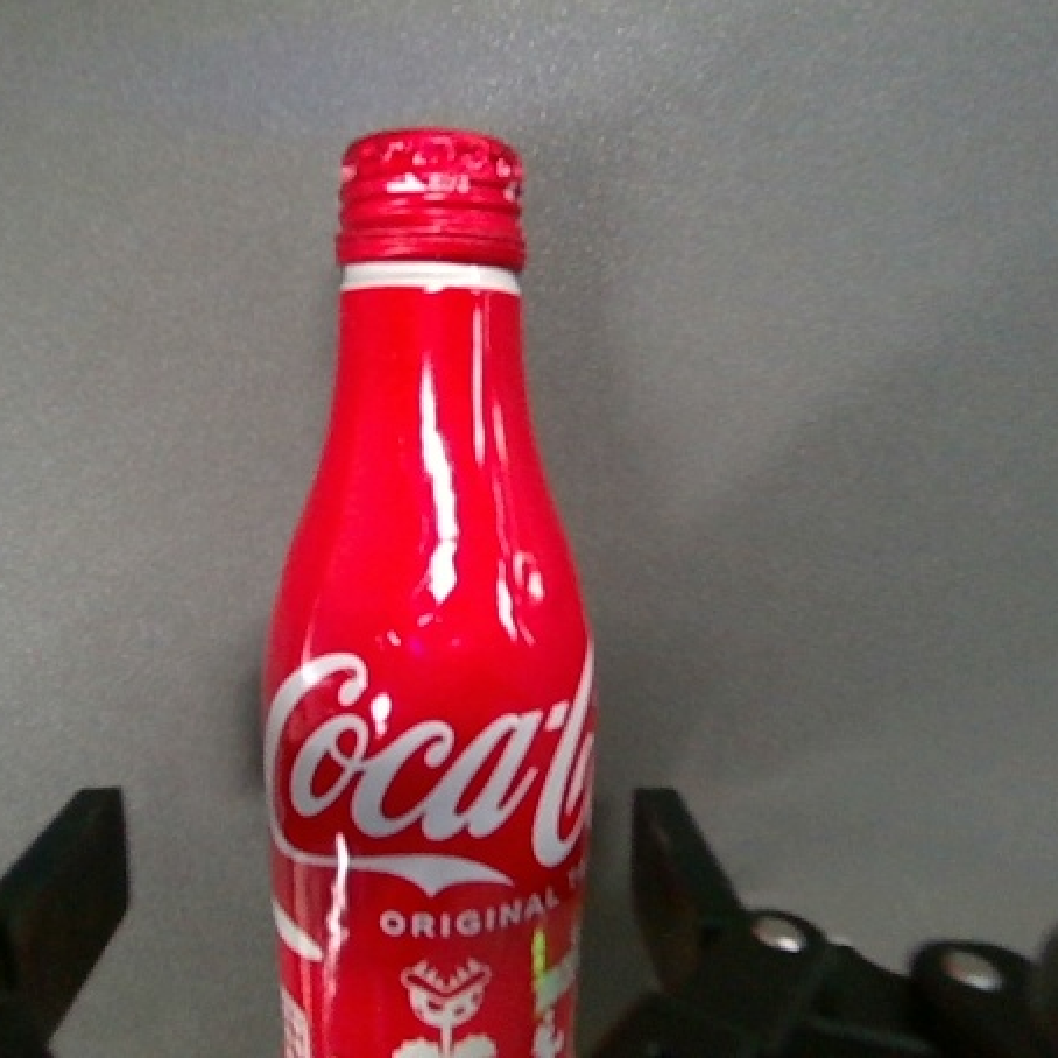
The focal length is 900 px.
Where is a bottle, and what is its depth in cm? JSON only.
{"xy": [429, 642], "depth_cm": 11.8}
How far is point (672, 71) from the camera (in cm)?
15.7
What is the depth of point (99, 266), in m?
0.164
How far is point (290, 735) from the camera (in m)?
0.126
